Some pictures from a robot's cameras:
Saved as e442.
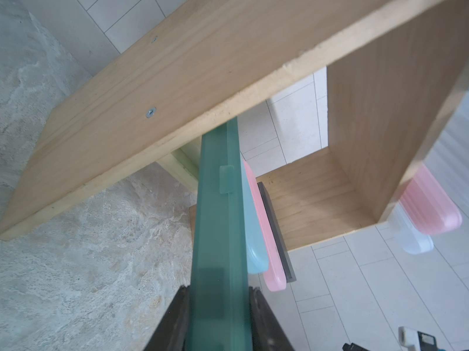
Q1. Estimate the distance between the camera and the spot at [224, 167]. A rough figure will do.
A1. roughly 11 centimeters

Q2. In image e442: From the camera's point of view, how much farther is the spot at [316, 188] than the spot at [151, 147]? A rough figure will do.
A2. roughly 32 centimeters

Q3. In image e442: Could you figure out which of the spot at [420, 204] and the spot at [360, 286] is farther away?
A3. the spot at [360, 286]

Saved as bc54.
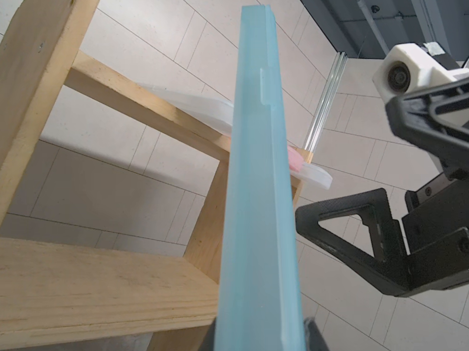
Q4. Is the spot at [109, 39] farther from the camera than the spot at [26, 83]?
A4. yes

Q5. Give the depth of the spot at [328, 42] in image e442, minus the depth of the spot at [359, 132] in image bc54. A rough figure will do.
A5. -85 centimeters

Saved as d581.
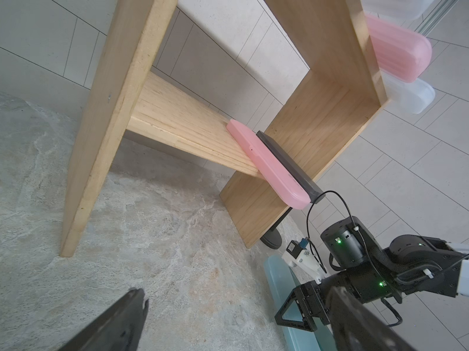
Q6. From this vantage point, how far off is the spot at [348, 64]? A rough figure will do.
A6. roughly 31 centimeters

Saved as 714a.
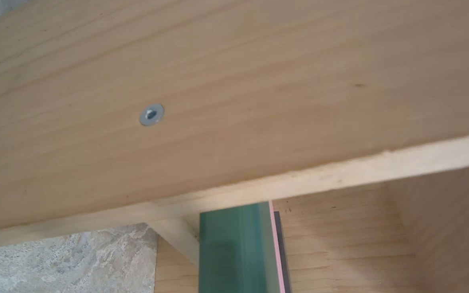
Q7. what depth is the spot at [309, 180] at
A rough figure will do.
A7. roughly 8 centimeters

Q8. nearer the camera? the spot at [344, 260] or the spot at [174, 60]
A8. the spot at [174, 60]

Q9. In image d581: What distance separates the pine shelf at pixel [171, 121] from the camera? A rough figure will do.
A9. roughly 24 centimeters

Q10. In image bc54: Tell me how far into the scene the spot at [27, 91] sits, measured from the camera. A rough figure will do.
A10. roughly 25 centimeters

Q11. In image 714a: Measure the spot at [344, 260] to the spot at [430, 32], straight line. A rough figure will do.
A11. roughly 37 centimeters

